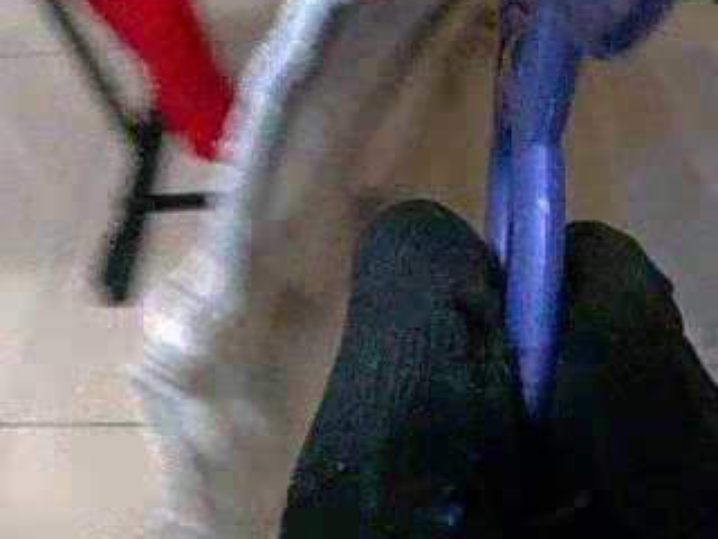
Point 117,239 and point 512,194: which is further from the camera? point 117,239
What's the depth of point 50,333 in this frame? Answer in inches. 38.3
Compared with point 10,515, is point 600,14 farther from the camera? no
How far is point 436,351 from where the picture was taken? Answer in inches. 2.6
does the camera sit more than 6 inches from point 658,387 no
